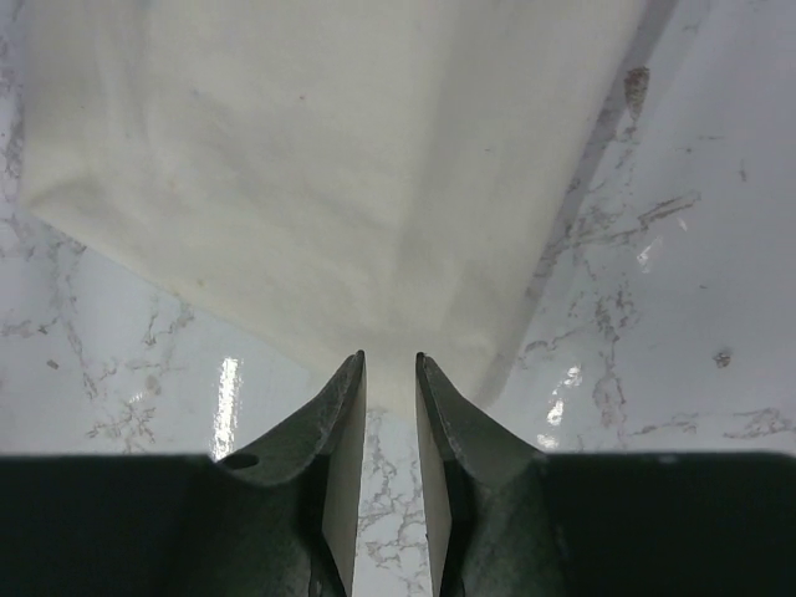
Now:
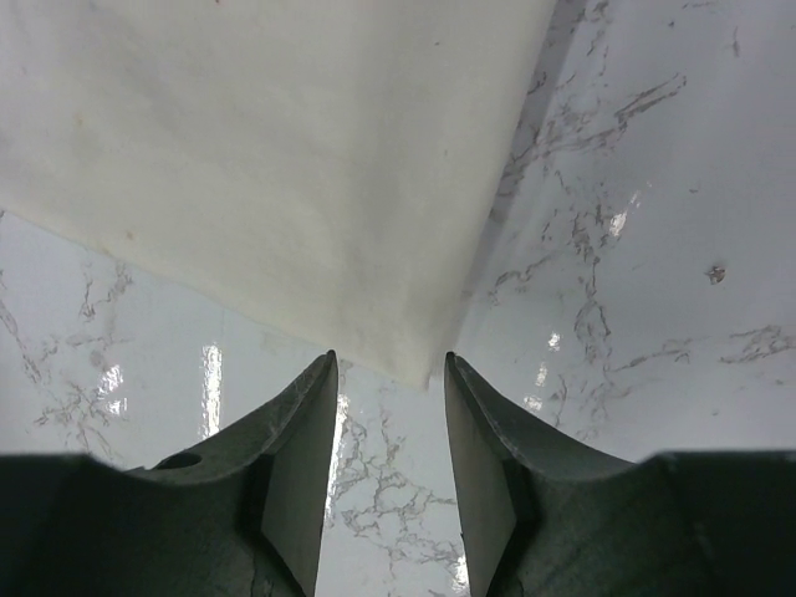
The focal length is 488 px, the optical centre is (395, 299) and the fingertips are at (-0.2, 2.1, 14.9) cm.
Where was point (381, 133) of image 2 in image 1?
[433, 217]
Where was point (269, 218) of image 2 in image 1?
[327, 278]
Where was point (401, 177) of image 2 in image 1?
[448, 254]
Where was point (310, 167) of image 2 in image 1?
[368, 239]
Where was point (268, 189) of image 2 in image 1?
[328, 254]
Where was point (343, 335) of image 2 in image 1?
[384, 383]
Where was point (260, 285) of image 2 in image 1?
[313, 335]
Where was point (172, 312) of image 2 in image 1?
[227, 348]
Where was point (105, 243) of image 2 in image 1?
[177, 286]
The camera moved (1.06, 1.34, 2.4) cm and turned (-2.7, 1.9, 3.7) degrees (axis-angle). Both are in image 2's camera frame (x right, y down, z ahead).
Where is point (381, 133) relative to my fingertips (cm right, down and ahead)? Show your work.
Same point in image 1: (433, 217)
Lens distortion: small
Without the rotation = (433, 217) rotated by (2.7, -1.9, -3.7) degrees = (411, 192)
Parallax in y = 192 - 133 = 59 px
Pixels from centre = 192 - 299 = -107 px
Depth = (focal length · move down - pixels from centre · move ahead) / parallax = (488 · 1.34 - (-107) · 2.4) / 59 = (653.92 - (-256.8)) / 59 = 910.72 / 59 = 15.4 cm
Right of the camera = (x - centre x) · depth / focal length = (381 - 395) · 15.4 / 488 = -0.4 cm
Down from the camera = (y - centre y) · depth / focal length = (133 - 299) · 15.4 / 488 = -5.2 cm
Offset = (right, down, depth) - fingertips = (-0.4, -5.2, 15.4) - (-0.2, 2.1, 14.9) = (-0.2, -7.3, 0.5) cm
Between the fingers? no
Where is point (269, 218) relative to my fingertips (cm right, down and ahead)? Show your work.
Same point in image 1: (327, 278)
Lens distortion: small
Without the rotation = (327, 278) rotated by (2.7, -1.9, -3.7) degrees = (308, 260)
Parallax in y = 260 - 218 = 42 px
Pixels from centre = 260 - 299 = -39 px
Depth = (focal length · move down - pixels from centre · move ahead) / parallax = (488 · 1.34 - (-39) · 2.4) / 42 = (653.92 - (-93.6)) / 42 = 747.52 / 42 = 17.8 cm
Right of the camera = (x - centre x) · depth / focal length = (269 - 395) · 17.8 / 488 = -4.6 cm
Down from the camera = (y - centre y) · depth / focal length = (218 - 299) · 17.8 / 488 = -3.0 cm
Offset = (right, down, depth) - fingertips = (-4.6, -3.0, 17.8) - (-0.2, 2.1, 14.9) = (-4.4, -5.1, 2.9) cm
Between the fingers? no
